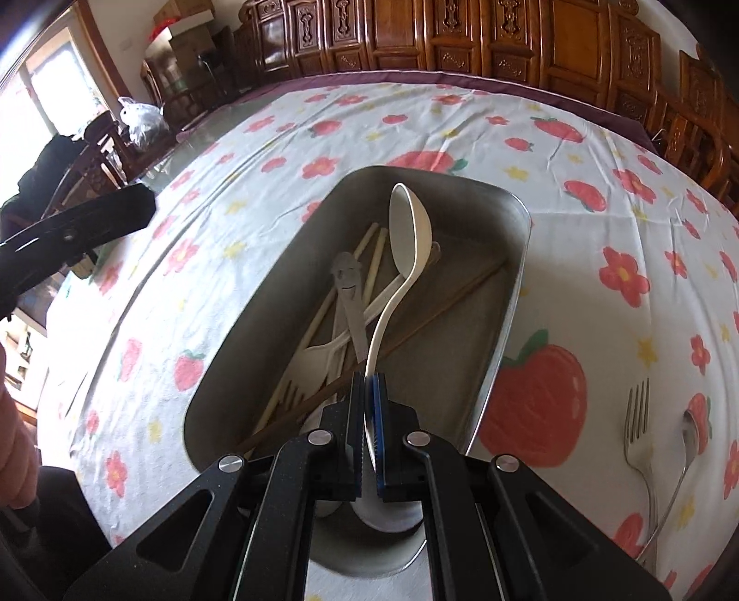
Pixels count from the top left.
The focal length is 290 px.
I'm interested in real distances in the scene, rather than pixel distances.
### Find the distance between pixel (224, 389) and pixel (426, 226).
13.7 cm

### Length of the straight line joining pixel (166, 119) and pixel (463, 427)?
179.5 cm

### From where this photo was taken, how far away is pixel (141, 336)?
21.9 cm

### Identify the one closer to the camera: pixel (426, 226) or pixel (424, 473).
pixel (424, 473)

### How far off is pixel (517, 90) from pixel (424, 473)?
102.2 cm

